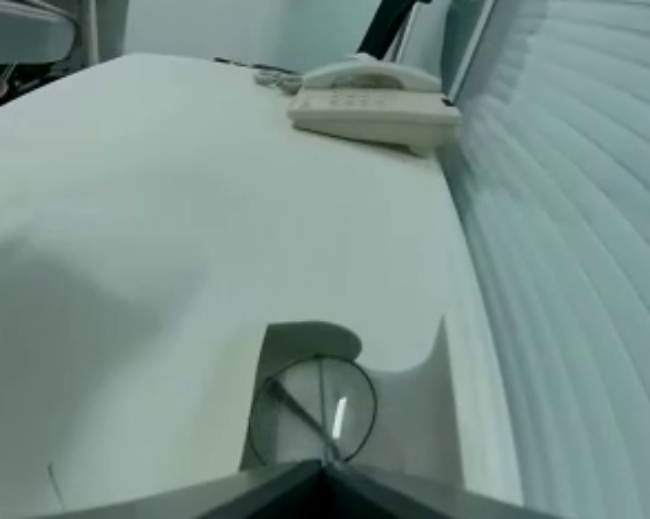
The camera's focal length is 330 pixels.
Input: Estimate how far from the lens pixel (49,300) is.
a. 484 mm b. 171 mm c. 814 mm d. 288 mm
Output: b
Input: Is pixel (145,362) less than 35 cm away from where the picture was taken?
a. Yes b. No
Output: a
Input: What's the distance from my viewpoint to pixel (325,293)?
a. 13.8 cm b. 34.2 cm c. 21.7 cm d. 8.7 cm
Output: c
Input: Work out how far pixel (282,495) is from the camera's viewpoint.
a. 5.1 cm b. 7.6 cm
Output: b
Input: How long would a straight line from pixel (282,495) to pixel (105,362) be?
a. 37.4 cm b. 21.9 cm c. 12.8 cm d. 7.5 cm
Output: c
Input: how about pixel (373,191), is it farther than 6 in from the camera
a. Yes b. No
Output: a
